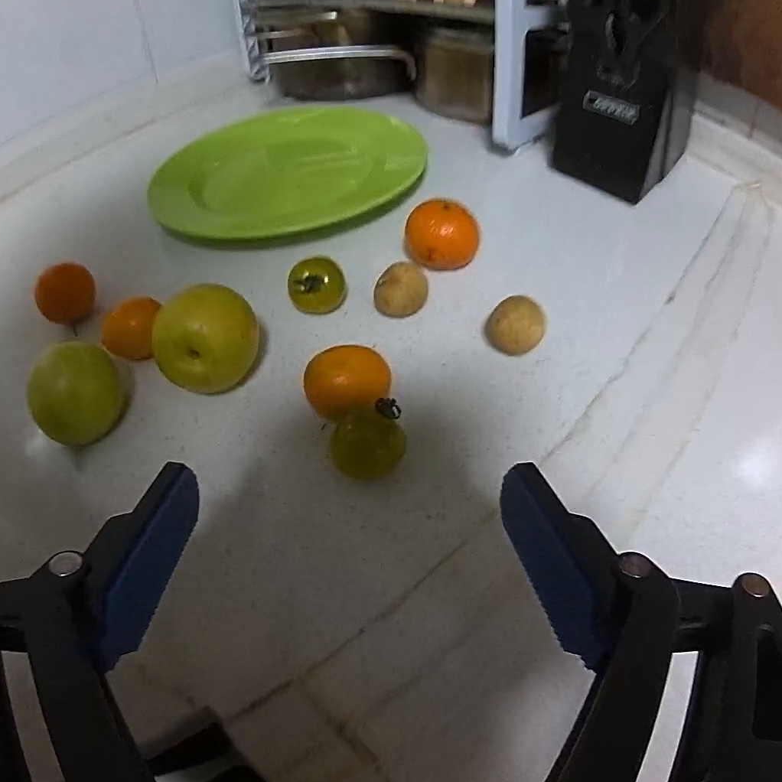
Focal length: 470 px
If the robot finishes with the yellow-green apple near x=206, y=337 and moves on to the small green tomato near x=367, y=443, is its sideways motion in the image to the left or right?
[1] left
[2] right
2
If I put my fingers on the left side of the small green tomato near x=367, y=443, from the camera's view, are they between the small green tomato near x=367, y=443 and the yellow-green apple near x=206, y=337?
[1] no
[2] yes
2
